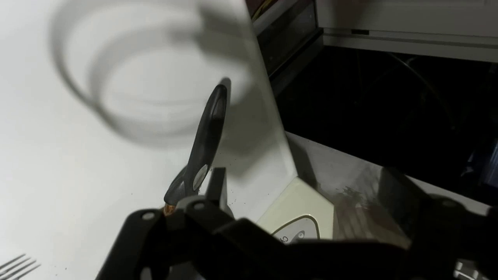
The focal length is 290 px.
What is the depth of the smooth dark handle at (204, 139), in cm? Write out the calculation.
Physical size: about 2.5 cm
Edges: (195, 137), (218, 144)
Size in the image = sqrt((218 - 195)^2 + (144 - 137)^2) = 24 px
Distance from the camera = focal length * physical size / size in the image = 290 * 2.5 / 24 = 30.2 cm
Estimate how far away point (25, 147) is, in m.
0.24
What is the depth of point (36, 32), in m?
0.22
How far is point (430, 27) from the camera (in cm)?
136.1
